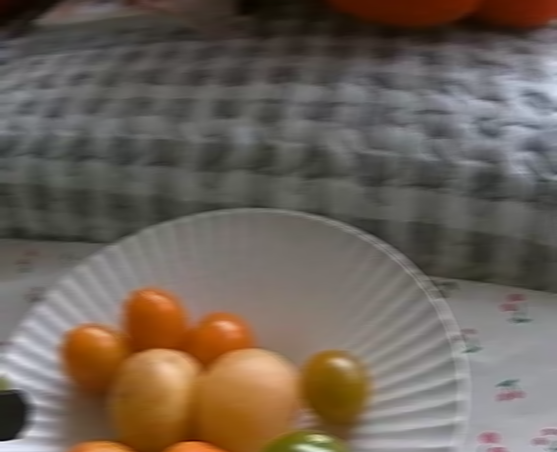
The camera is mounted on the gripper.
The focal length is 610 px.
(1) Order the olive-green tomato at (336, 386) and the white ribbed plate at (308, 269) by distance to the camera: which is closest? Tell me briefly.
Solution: That's the olive-green tomato.
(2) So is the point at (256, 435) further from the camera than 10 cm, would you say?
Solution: Yes
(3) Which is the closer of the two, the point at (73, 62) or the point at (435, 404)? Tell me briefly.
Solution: The point at (435, 404) sits closer.
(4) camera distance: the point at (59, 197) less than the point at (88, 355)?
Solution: No
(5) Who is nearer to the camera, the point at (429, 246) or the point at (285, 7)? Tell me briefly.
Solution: The point at (429, 246) is in front.
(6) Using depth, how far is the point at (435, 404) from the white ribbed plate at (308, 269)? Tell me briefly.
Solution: The distance is about 10.0 cm.
